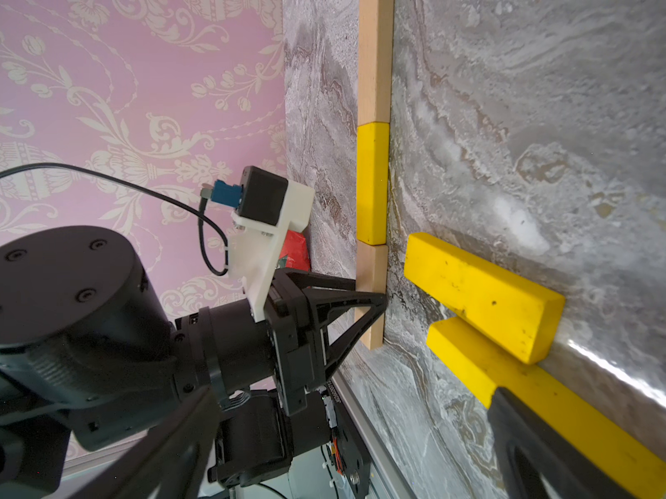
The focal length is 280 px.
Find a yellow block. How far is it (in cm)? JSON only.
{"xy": [503, 304], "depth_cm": 12.8}
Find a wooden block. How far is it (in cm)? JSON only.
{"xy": [376, 16], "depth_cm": 20.0}
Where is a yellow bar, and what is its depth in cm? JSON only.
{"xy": [373, 134], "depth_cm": 21.7}
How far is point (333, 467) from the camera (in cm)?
41.9
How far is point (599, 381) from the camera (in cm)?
11.1
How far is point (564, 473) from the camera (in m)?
0.063
